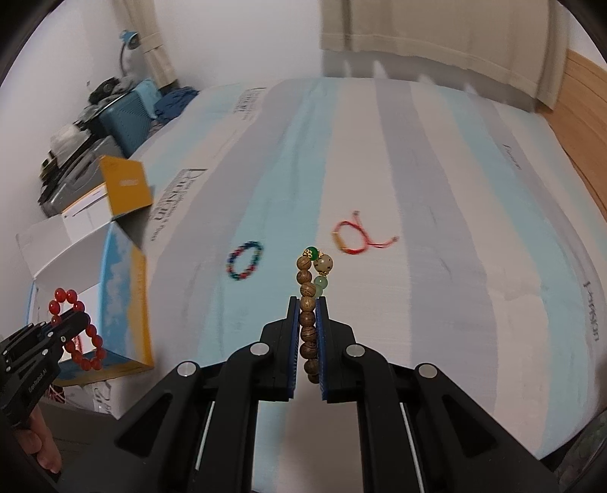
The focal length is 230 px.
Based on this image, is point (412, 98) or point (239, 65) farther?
point (239, 65)

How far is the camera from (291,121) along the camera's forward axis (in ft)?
2.23

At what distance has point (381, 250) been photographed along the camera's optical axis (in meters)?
0.36

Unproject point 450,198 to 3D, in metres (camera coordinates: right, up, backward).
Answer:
(0.298, 0.102, -0.423)

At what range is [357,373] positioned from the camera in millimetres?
66

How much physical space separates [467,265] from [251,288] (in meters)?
0.35

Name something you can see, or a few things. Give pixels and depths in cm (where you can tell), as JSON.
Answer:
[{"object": "thin red string bracelet", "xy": [355, 238]}, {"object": "multicolour bead ring", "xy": [246, 261]}, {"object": "wood bracelet", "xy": [308, 322]}, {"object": "bed", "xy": [436, 190], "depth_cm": 44.1}]

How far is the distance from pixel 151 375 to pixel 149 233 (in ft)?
1.01

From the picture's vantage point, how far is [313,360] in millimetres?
107

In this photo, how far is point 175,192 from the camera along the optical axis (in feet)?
1.70

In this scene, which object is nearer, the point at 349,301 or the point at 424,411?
the point at 424,411

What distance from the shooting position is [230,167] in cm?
55.2

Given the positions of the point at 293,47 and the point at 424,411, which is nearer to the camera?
the point at 424,411

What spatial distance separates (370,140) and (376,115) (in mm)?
175

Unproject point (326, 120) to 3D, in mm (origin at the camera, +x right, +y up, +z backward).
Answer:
(53, 401, -660)

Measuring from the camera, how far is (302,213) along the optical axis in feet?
1.40

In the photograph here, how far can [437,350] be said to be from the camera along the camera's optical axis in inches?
10.16

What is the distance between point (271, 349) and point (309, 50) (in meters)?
1.19
